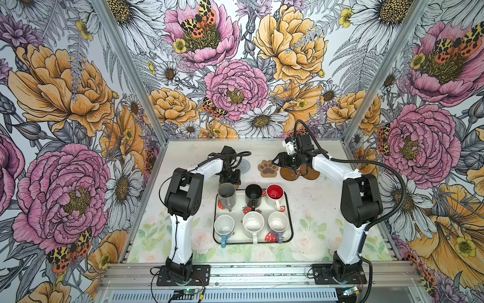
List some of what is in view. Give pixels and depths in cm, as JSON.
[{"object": "black mug", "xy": [253, 192], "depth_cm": 93.6}]
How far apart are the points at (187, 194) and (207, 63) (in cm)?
66.6
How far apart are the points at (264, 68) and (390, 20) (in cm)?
54.9
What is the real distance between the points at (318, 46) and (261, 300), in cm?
107.9
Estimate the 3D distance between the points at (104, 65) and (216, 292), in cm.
98.4
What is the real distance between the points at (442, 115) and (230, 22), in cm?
87.0
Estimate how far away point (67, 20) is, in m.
0.607
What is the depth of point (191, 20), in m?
0.794
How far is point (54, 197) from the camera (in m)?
0.561
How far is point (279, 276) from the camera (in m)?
0.763
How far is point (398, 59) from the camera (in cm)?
86.1
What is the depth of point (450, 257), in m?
0.640
